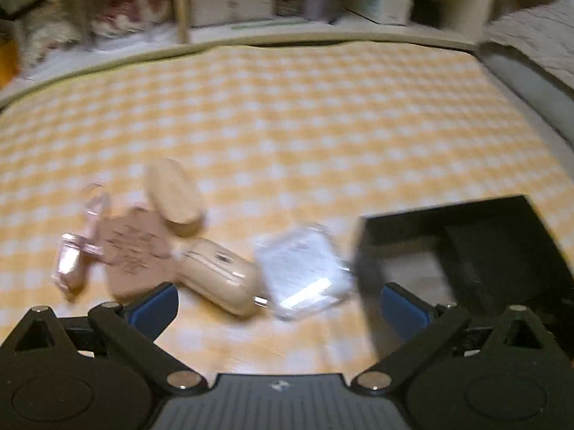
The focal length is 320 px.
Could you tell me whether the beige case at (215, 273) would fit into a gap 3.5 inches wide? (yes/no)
Yes.
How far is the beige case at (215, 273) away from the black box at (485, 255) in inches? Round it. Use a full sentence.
As the crow flies, the beige case at (215, 273) to the black box at (485, 255) is 9 inches.
